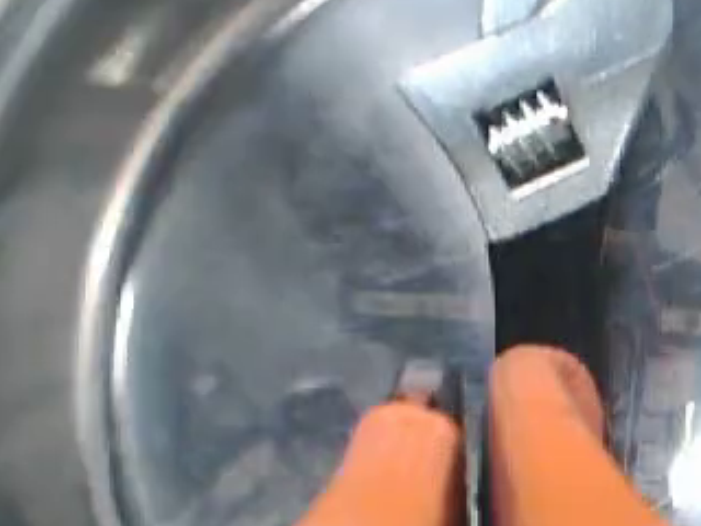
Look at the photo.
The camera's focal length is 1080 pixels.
Prompt: how far is the spot at pixel 697,367 from the spot at pixel 434,42 in real life
1) 144 mm
2) 263 mm
3) 43 mm
4) 79 mm
Response: 4

Prompt: Depth estimate for the spot at pixel 237,426, please.
1) 221 mm
2) 356 mm
Response: 1

Prompt: Tell me how far into the scene the spot at pixel 697,367 sits, measured from the camera.
1) 198 mm
2) 959 mm
3) 436 mm
4) 2107 mm
Response: 1

Prompt: depth from camera for the spot at pixel 693,1
1) 79 mm
2) 295 mm
3) 123 mm
4) 190 mm
Response: 4

